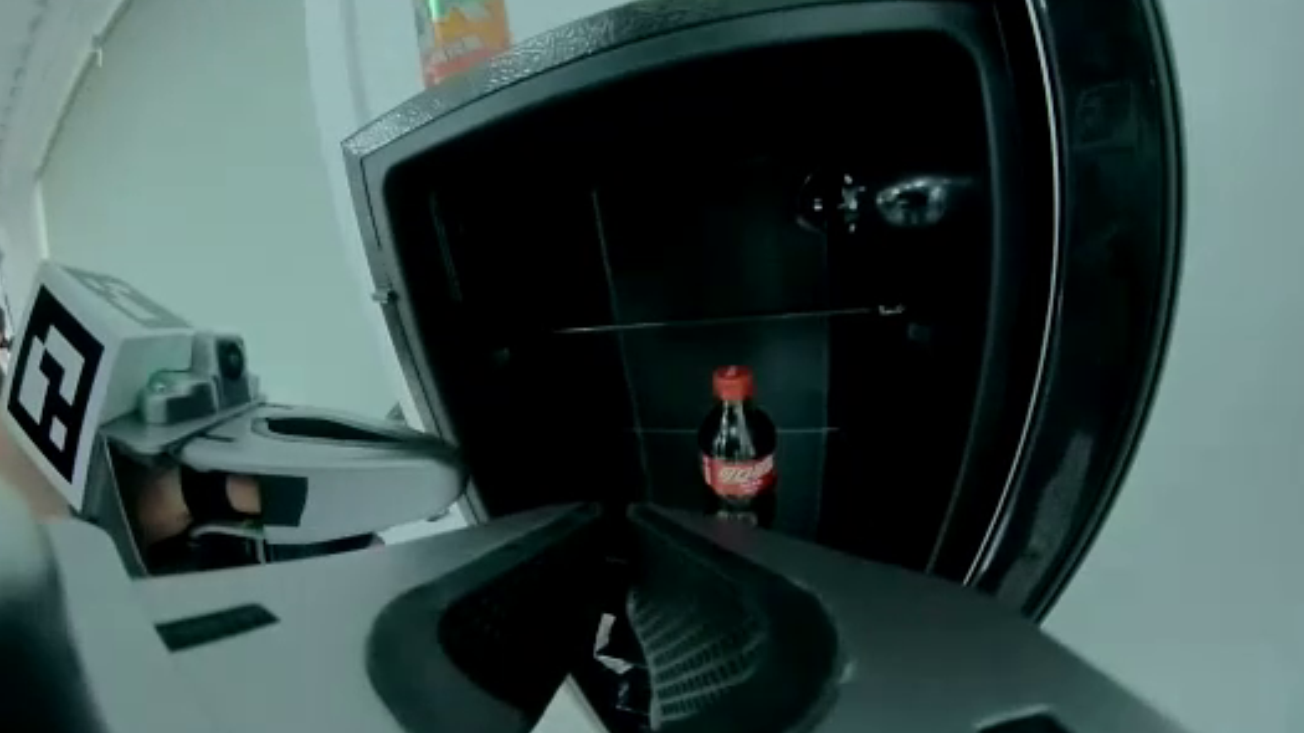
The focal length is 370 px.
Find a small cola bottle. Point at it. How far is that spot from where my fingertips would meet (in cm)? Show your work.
Where the fingertips would meet: pixel (601, 499), depth ≈ 10.7 cm
Small cola bottle: pixel (736, 446), depth ≈ 27.2 cm
Ahead = object depth - fingertip depth = 27.2 - 10.7 = 16.5 cm
Right of the fingertips ≈ 9.2 cm
Down from the fingertips ≈ 4.1 cm
Straight-line distance = √(ahead² + right² + down²) = √(16.5² + 9.2² + 4.1²) = 19.3 cm
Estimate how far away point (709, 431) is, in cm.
28.8
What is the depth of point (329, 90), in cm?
52.8
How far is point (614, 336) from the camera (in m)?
0.506
